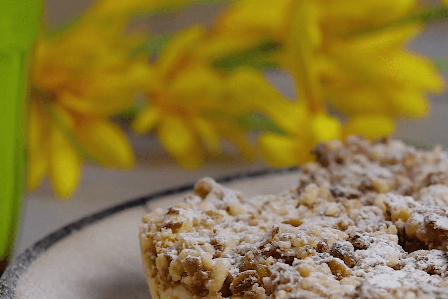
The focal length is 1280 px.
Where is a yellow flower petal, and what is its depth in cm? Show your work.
Position in the image: (37, 145)
Edges: (35, 189), (38, 104)
Size in pixels = √((38 - 35)² + (189 - 104)²) = 85 px
Actual size ≈ 3.8 cm
Distance = focal length · actual size / size in pixels = 1280 · 3.8 / 85 = 57.2 cm
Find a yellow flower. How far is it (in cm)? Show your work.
Position in the image: (81, 101)
Edges: (56, 193), (103, 21)
Size in pixels = √((103 - 56)² + (193 - 21)²) = 178 px
Actual size ≈ 7.8 cm
Distance = focal length · actual size / size in pixels = 1280 · 7.8 / 178 = 56.1 cm
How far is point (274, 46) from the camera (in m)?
0.597
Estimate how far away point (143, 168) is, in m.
0.672
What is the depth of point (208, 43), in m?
0.581
